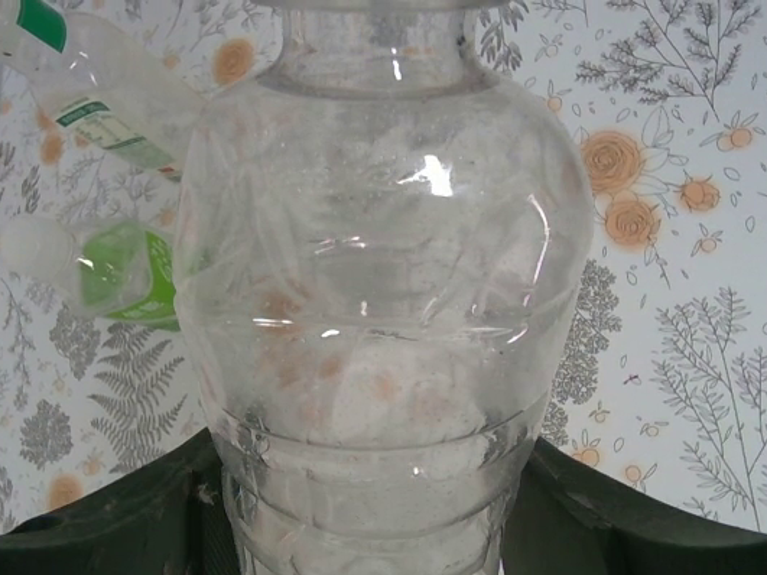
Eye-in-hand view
Operator: Which is wider in real life, the white cap located at (36, 246) or the slim labelled bottle located at (107, 266)?
Robot: slim labelled bottle
Operator: answer left or right: which way must the slim labelled bottle located at (107, 266) move to be horizontally centred in the image?
Robot: right
Operator: Where the slim labelled bottle located at (107, 266) currently is, that's where the white cap located at (36, 246) should go; what's the move in the camera's left/right, up/down and forward/back directions? [cm] Positive means right and up and forward.
Robot: +2.5, -0.7, +2.7
